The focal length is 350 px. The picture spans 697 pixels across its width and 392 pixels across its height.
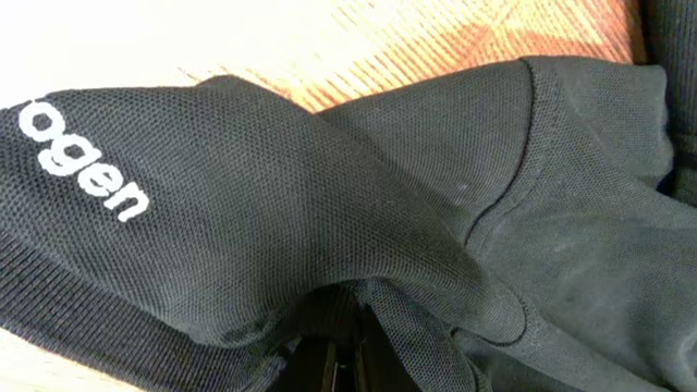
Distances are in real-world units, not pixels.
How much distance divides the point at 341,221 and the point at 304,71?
0.144ft

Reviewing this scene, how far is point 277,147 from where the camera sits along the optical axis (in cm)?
7.3

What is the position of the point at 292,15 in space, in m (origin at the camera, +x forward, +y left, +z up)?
(0.092, 0.015, 0.047)

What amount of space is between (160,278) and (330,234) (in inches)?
1.47

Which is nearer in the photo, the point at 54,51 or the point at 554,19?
the point at 54,51

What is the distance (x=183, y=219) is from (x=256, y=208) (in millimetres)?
15

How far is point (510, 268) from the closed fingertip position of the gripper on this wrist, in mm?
69

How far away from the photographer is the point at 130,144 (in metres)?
0.064

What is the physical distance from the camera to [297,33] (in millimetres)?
94

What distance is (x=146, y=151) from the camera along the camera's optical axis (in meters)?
0.065

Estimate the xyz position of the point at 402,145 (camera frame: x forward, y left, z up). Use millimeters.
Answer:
(97, -14, 14)

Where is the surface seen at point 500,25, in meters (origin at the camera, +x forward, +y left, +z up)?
(0.111, -0.048, 0.054)

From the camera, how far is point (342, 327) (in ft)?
0.260

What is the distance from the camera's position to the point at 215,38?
0.289ft

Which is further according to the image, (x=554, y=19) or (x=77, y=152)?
(x=554, y=19)

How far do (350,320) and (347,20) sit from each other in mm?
79

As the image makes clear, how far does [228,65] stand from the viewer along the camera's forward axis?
0.090m

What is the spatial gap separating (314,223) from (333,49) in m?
0.050

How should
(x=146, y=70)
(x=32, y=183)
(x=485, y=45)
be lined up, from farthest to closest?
(x=485, y=45), (x=146, y=70), (x=32, y=183)

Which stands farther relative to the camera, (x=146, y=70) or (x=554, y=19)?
(x=554, y=19)

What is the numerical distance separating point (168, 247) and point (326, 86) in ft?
0.190

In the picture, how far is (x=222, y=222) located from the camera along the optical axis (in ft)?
0.246

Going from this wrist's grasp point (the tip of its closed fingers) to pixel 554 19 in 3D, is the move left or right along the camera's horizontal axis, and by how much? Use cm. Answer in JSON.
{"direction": "right", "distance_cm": 7.0}

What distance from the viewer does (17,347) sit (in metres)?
0.090

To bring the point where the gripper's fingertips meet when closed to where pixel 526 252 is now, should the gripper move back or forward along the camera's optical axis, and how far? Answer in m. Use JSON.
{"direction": "forward", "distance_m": 0.031}

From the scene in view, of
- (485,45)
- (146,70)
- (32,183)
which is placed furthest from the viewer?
(485,45)

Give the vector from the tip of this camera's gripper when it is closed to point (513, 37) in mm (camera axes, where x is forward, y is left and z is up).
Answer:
(18, -54, 85)
